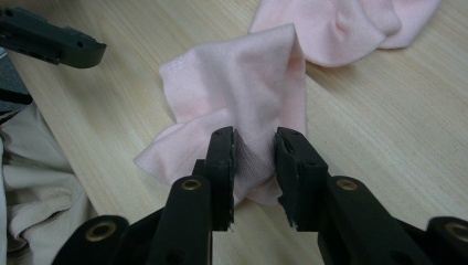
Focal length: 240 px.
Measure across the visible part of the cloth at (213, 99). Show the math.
Actual size ≈ 7.9 cm
Opposite edges: (163, 86), (303, 124)
Apparent size = √((303 − 163)² + (124 − 86)²) = 145 px
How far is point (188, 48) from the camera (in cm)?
15.4
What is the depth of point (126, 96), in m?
0.151
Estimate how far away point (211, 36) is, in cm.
15.3
